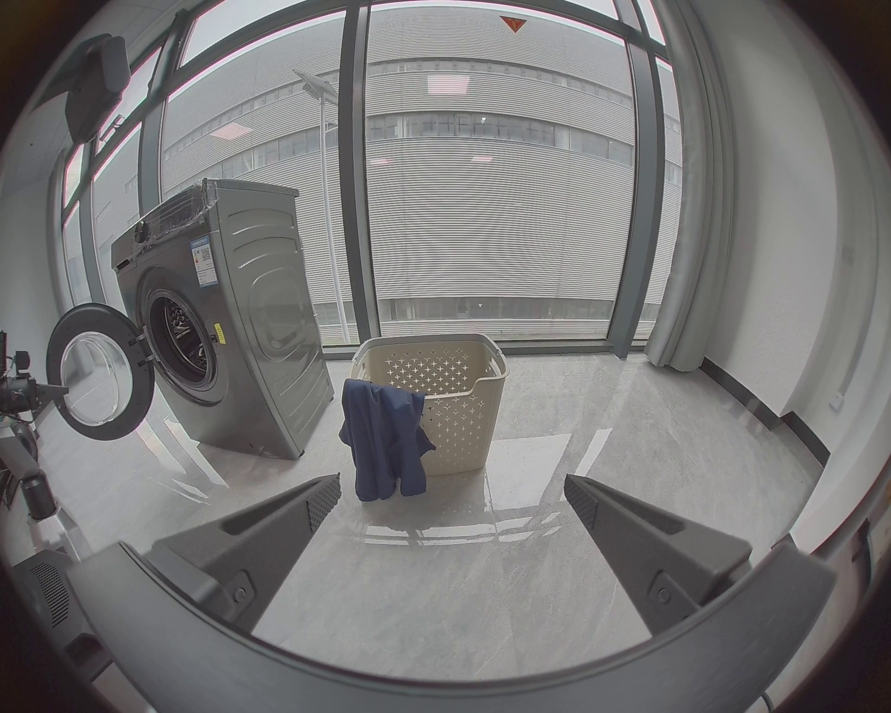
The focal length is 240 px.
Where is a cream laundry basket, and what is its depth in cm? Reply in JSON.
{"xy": [459, 370], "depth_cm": 78.3}
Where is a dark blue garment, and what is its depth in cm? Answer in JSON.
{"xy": [382, 429], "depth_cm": 50.8}
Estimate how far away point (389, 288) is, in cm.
122.2
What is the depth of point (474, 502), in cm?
60.6
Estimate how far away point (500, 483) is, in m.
0.655
